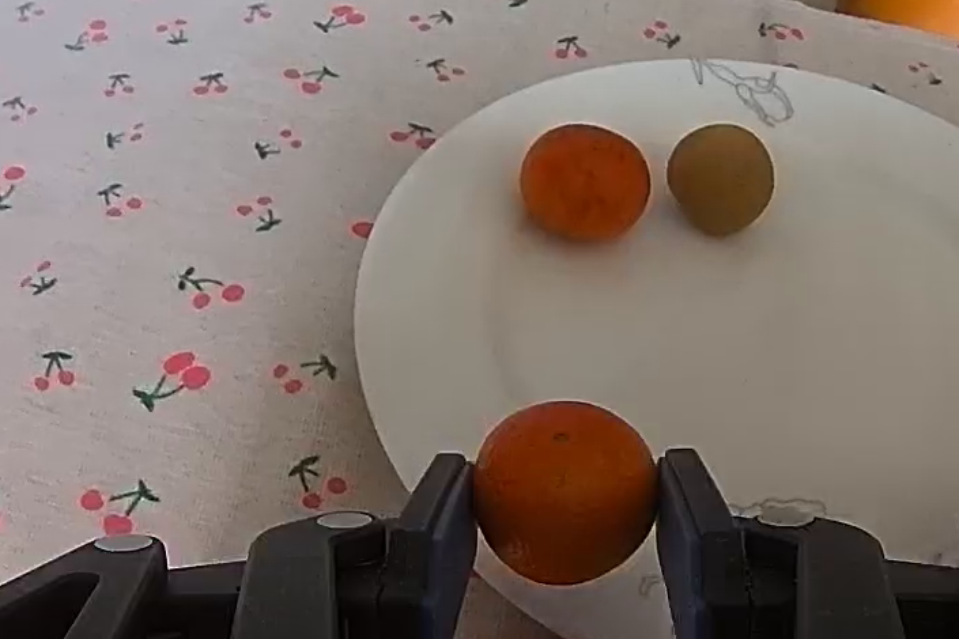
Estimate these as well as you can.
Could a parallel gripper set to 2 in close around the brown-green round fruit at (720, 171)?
Yep
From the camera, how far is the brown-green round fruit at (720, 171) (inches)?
Around 10.3 in
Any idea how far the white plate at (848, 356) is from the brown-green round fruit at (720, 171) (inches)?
Around 2.3 in
